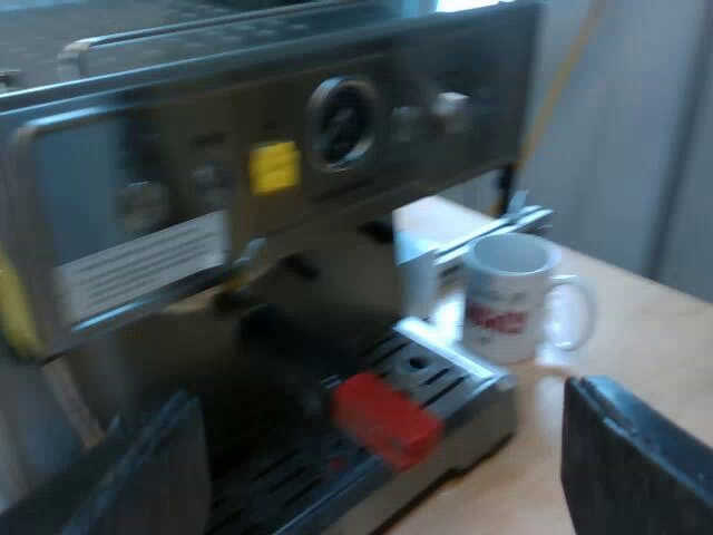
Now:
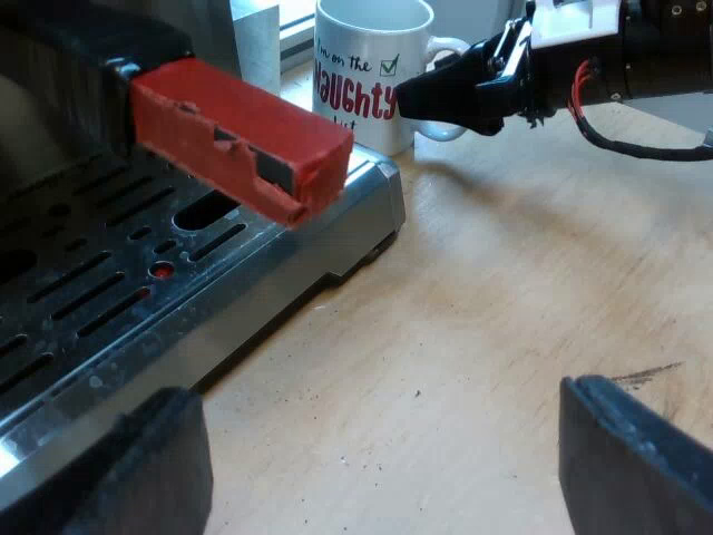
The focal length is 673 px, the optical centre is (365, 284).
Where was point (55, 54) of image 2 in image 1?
[293, 371]
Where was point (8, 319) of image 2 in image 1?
[236, 492]
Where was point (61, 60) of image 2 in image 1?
[296, 375]
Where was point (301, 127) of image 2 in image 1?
[411, 421]
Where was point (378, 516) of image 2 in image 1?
out of view
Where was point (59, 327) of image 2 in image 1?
[267, 500]
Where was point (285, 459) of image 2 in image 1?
out of view
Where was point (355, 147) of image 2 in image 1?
[480, 366]
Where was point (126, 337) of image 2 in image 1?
[308, 511]
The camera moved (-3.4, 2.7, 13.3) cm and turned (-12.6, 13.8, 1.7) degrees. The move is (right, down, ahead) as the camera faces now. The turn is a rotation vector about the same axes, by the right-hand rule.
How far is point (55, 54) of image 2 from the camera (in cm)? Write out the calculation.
Match in image 1: (293, 371)
Lens distortion: small
Without the rotation = (293, 371) rotated by (12.6, -13.8, -1.7) degrees = (122, 227)
Shift in y = 227 − 54 = 173 px
Pixels from centre = 227 − 284 = -57 px
Depth = (focal length × move down − pixels from centre × move ahead) ÷ shift = (673 × 2.7 − (-57) × 13.3) ÷ 173 = (1817.1 − (-758.1)) ÷ 173 = 2575.2 ÷ 173 = 14.9 cm
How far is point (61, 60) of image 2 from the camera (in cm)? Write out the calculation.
Match in image 1: (296, 375)
Lens distortion: small
Without the rotation = (296, 375) rotated by (12.6, -13.8, -1.7) degrees = (126, 231)
Shift in y = 231 − 60 = 171 px
Pixels from centre = 231 − 284 = -53 px
Depth = (focal length × move down − pixels from centre × move ahead) ÷ shift = (673 × 2.7 − (-53) × 13.3) ÷ 171 = (1817.1 − (-704.9)) ÷ 171 = 2522 ÷ 171 = 14.7 cm
